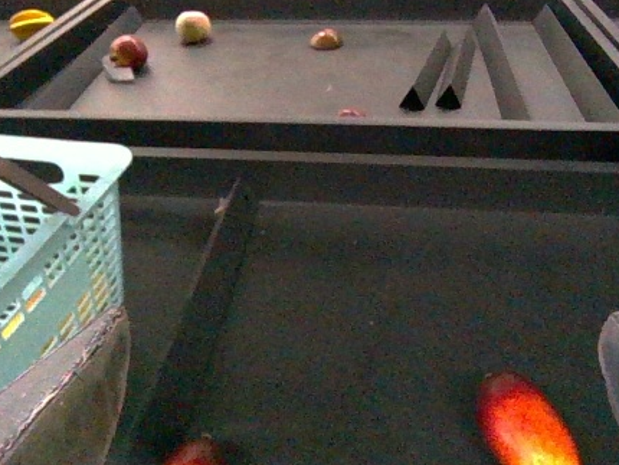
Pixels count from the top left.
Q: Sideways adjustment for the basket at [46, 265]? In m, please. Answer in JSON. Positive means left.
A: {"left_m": 0.235}
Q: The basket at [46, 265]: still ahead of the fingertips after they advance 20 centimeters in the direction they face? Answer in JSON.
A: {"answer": true}
